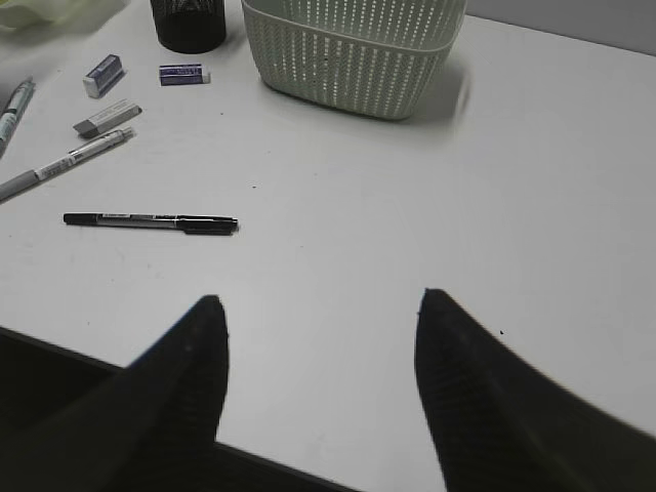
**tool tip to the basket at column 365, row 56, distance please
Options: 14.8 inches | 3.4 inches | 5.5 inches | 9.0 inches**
14.8 inches

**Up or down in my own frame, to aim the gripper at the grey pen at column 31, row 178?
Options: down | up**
down

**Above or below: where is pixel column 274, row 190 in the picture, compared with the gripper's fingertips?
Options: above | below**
above

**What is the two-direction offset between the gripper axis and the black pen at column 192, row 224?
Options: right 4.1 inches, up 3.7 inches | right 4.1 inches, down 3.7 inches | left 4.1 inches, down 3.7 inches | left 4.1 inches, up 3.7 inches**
left 4.1 inches, down 3.7 inches

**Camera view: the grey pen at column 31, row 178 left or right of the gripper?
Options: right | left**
left

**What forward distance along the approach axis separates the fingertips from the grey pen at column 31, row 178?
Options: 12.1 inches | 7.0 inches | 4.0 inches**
12.1 inches

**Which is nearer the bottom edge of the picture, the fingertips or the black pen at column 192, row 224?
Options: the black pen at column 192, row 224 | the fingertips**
the fingertips

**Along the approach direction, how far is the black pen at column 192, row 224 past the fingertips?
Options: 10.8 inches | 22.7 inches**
10.8 inches

